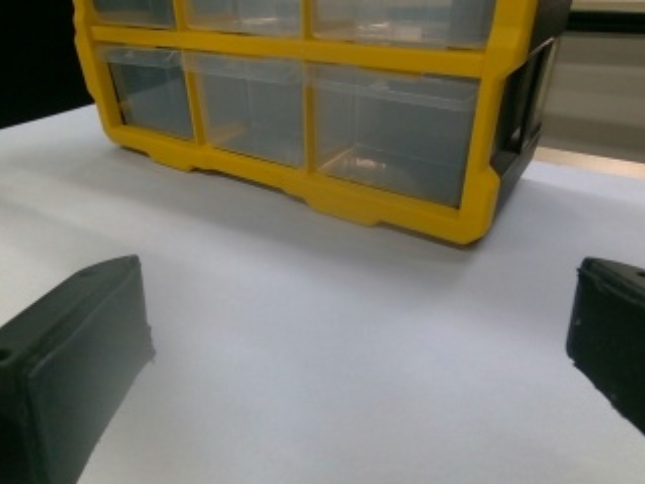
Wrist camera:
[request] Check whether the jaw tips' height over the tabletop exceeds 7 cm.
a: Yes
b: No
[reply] a
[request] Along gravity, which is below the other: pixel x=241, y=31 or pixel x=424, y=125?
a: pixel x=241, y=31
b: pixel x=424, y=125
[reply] b
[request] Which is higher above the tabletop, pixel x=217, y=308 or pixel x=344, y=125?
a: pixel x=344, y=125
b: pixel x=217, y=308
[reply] a
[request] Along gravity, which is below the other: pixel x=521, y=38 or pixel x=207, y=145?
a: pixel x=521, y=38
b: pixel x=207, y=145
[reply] b
